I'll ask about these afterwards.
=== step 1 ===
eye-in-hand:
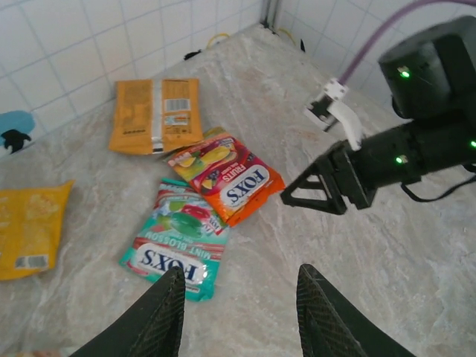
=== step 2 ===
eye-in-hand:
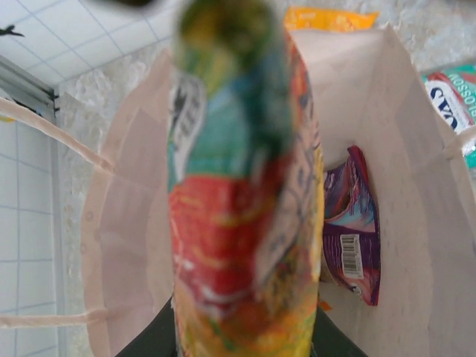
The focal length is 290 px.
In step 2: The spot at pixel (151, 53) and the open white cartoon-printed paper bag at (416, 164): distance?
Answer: 48.9 centimetres
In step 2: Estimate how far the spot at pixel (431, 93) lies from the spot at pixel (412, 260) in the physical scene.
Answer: 25.5 centimetres
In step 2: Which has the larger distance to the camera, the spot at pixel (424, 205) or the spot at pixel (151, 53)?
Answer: The spot at pixel (151, 53)
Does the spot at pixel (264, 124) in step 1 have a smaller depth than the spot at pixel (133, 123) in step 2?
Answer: No
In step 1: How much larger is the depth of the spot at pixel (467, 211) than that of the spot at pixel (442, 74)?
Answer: 28.4 centimetres
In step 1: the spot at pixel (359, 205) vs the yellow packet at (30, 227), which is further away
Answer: The yellow packet at (30, 227)
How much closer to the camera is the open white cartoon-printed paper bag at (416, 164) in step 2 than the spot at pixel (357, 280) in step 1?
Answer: 28.1 centimetres
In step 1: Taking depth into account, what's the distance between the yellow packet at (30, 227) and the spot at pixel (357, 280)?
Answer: 47.4 centimetres
